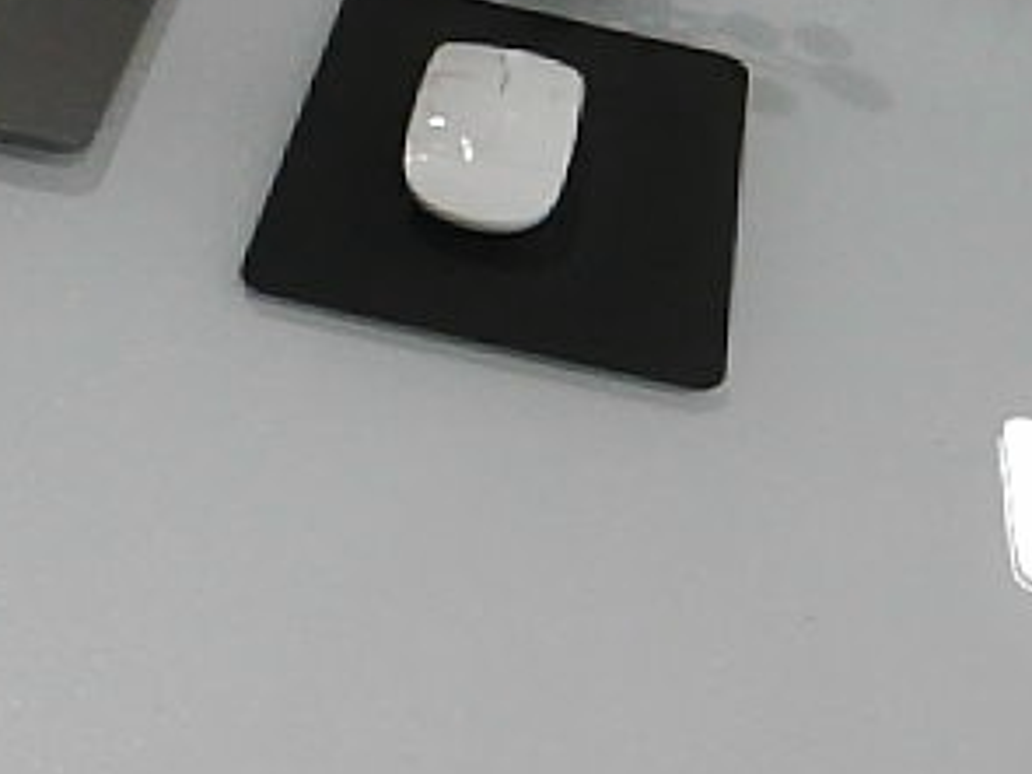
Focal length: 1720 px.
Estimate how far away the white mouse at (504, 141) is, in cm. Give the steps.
Real size: about 5.8 cm
Opposite edges: (409, 118), (569, 158)
Size in the image = sqrt((569 - 409)^2 + (158 - 118)^2) = 165 px
Depth = focal length * real size / size in the image = 1720 * 5.8 / 165 = 60.5 cm
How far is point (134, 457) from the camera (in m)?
0.509
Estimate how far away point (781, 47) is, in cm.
71.7
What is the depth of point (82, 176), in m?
0.590
